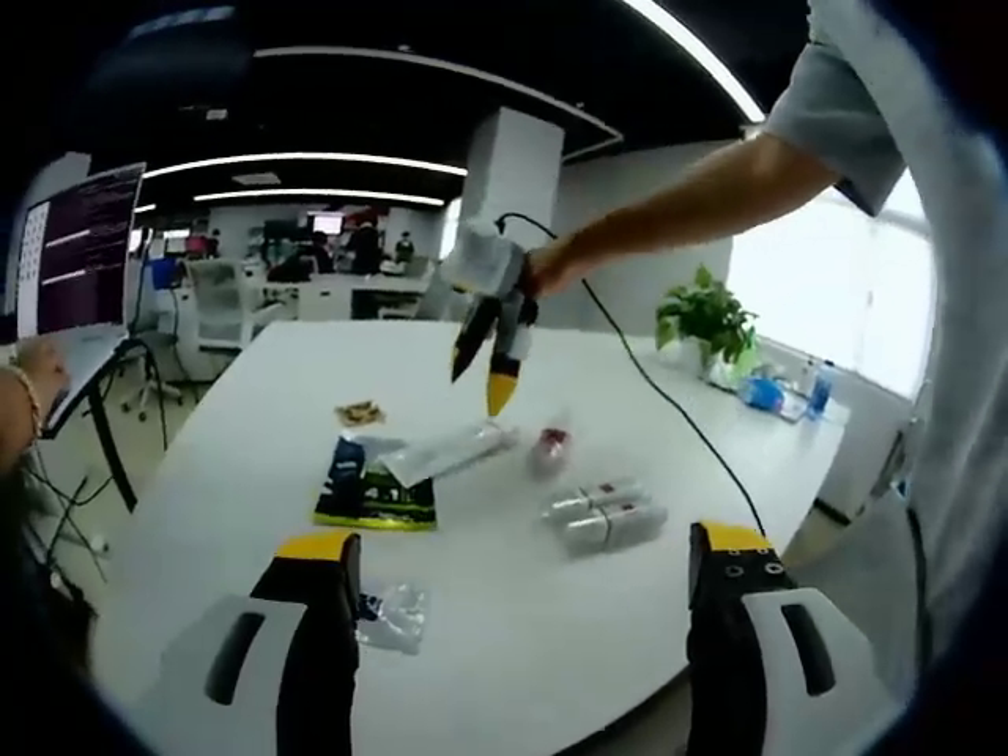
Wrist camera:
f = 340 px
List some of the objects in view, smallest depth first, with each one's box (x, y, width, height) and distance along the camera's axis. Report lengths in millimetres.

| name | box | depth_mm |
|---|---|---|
| white plastic package | [356, 581, 72, 74] | 180 |
| clear plastic wrapper | [562, 499, 106, 55] | 279 |
| clear plastic wrapper | [543, 477, 101, 47] | 299 |
| white plastic package | [378, 421, 139, 67] | 366 |
| clear plastic wrapper | [529, 411, 43, 68] | 384 |
| blue plastic package | [739, 376, 45, 37] | 744 |
| green potted plant | [655, 265, 99, 110] | 956 |
| computer monitor | [312, 213, 31, 23] | 4168 |

